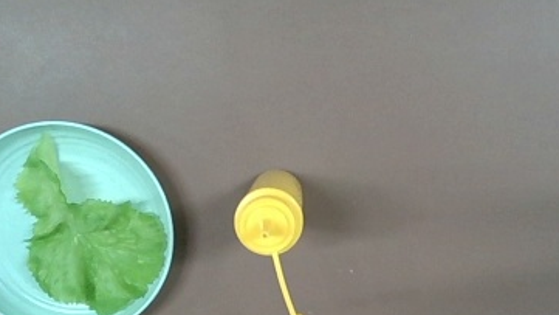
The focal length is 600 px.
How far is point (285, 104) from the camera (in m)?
0.535
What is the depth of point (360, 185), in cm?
55.0
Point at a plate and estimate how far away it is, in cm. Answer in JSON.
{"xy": [99, 168], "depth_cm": 54.0}
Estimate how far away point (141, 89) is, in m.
0.531
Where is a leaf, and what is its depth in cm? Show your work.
Pixel: (96, 250)
Endpoints: (17, 191), (146, 288)
Apparent size = √((146 - 17)² + (288 - 191)²) = 161 px
Physical size ≈ 14.4 cm
Distance from the camera = focal length · physical size / apparent size = 600 · 14.4 / 161 = 53.7 cm
